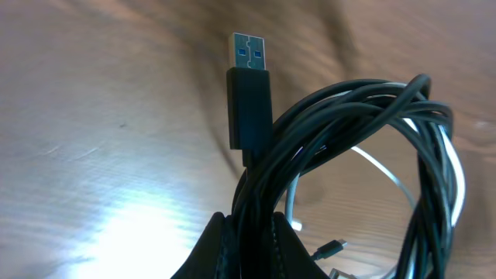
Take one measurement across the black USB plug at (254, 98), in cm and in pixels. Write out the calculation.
Actual size ≈ 1.7 cm
Endpoints: (227, 100), (270, 97)
Size in pixels = √((270 - 227)² + (100 - 97)²) = 43 px
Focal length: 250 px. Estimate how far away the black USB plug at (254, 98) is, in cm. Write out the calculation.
Distance = focal length · actual size / size in pixels = 250 · 1.7 / 43 = 9.9 cm
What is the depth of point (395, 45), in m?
0.275
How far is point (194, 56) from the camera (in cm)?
21.0
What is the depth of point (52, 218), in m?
0.196
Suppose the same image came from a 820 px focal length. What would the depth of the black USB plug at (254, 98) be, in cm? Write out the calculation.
Distance = focal length · actual size / size in pixels = 820 · 1.7 / 43 = 32.4 cm
